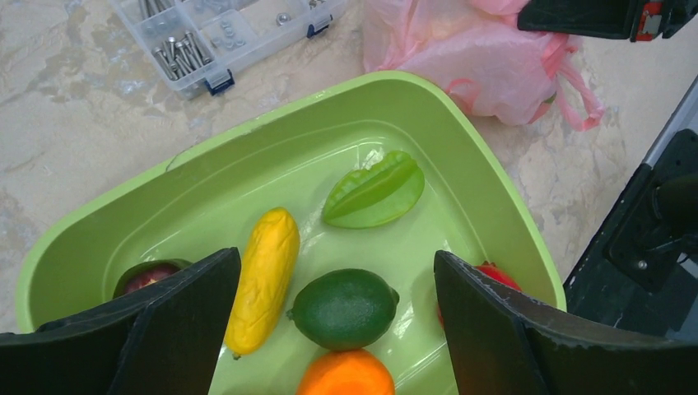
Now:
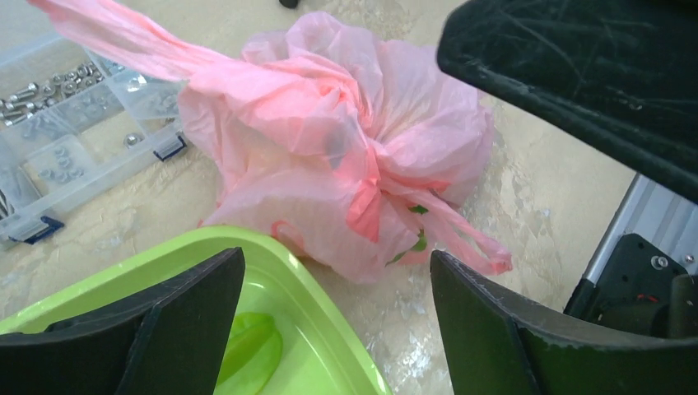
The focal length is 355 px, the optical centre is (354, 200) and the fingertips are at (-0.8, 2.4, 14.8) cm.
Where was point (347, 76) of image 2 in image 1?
out of view
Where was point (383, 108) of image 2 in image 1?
out of view
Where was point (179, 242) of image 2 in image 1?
[358, 82]
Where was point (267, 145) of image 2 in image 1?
[453, 10]
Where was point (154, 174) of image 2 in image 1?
[300, 49]
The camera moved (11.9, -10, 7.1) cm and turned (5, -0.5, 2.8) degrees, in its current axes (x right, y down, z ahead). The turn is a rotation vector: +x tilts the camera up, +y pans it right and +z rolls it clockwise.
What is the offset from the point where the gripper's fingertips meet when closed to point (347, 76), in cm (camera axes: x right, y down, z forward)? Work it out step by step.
Match in image 1: out of view, so can't triangulate
Estimated depth ≈ 19.2 cm
Right of the camera = (x − centre x) × depth ÷ focal length = (347 − 354) × 19.2 ÷ 355 = -0.4 cm
Down from the camera = (y − centre y) × depth ÷ focal length = (76 − 200) × 19.2 ÷ 355 = -6.7 cm
From the fingertips = (right, down, depth) − fingertips = (-0.4, -6.7, 19.2) − (-0.8, 2.4, 14.8) = (0.4, -9.1, 4.4) cm
Would closing now pinch that exact spot? no
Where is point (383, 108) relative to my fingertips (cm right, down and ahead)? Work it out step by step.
Match in image 1: out of view, so can't triangulate
Estimated depth ≈ 20.7 cm
Right of the camera = (x − centre x) × depth ÷ focal length = (383 − 354) × 20.7 ÷ 355 = 1.7 cm
Down from the camera = (y − centre y) × depth ÷ focal length = (108 − 200) × 20.7 ÷ 355 = -5.4 cm
From the fingertips = (right, down, depth) − fingertips = (1.7, -5.4, 20.7) − (-0.8, 2.4, 14.8) = (2.5, -7.8, 5.9) cm
Would closing now pinch that exact spot? no
